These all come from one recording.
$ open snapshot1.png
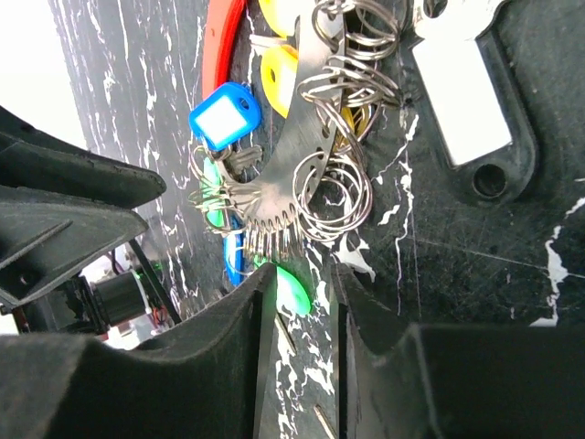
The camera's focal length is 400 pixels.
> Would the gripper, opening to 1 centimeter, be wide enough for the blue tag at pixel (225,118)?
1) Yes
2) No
2) No
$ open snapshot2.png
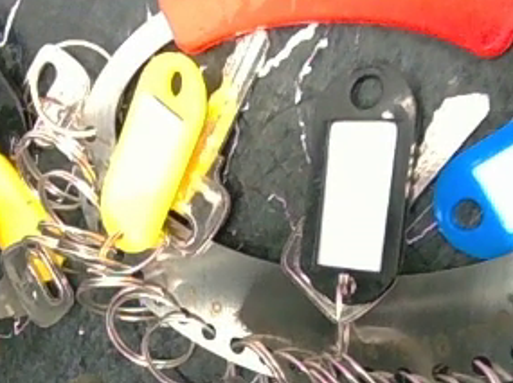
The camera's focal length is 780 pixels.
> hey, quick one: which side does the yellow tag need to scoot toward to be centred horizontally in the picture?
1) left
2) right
2) right
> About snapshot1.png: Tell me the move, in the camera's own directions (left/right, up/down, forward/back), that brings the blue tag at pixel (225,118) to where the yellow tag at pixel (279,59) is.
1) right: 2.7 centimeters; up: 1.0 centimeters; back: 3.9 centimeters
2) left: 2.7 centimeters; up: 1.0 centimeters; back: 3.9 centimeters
1) right: 2.7 centimeters; up: 1.0 centimeters; back: 3.9 centimeters
